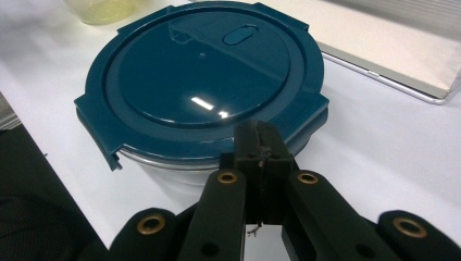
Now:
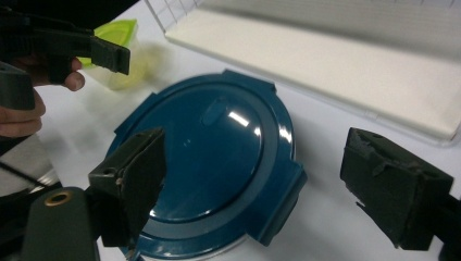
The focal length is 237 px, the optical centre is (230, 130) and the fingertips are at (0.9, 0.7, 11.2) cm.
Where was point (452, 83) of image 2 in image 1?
[445, 52]
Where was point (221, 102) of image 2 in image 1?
[248, 28]
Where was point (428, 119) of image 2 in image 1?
[427, 77]
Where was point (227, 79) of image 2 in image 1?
[258, 11]
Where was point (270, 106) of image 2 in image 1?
[301, 41]
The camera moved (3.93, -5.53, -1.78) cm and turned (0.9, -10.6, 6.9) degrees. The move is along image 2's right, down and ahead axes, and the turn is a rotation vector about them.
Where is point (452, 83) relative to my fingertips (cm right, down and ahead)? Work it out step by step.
In image 1: (445, 52)
Lens distortion: small
Without the rotation = (445, 52) rotated by (-0.9, 10.6, -6.9) degrees = (526, 6)
Disparity in y = 6 − 83 = -77 px
Pixels from centre = 6 − 130 = -124 px
Depth = (focal length × move down − pixels from centre × move ahead) ÷ disparity = (237 × (-5.53) − (-124) × (-1.78)) ÷ (-77) = (-1310.61 − 220.72) ÷ (-77) = -1531.33 ÷ (-77) = 19.9 cm
Right of the camera ≈ 18.9 cm
Down from the camera ≈ -4.0 cm
Offset = (right, down, depth) − fingertips = (18.9, -4.0, 19.9) − (0.9, 0.7, 11.2) = (18.0, -4.7, 8.7) cm
Between the fingers? no
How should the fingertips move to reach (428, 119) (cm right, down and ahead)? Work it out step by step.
In image 1: (427, 77)
Lens distortion: small
Without the rotation = (427, 77) rotated by (-0.9, 10.6, -6.9) degrees = (504, 40)
Disparity in y = 40 − 119 = -79 px
Pixels from centre = 40 − 130 = -90 px
Depth = (focal length × move down − pixels from centre × move ahead) ÷ disparity = (237 × (-5.53) − (-90) × (-1.78)) ÷ (-79) = (-1310.61 − 160.2) ÷ (-79) = -1470.81 ÷ (-79) = 18.6 cm
Right of the camera ≈ 15.8 cm
Down from the camera ≈ -0.9 cm
Offset = (right, down, depth) − fingertips = (15.8, -0.9, 18.6) − (0.9, 0.7, 11.2) = (14.9, -1.6, 7.4) cm
Between the fingers? no
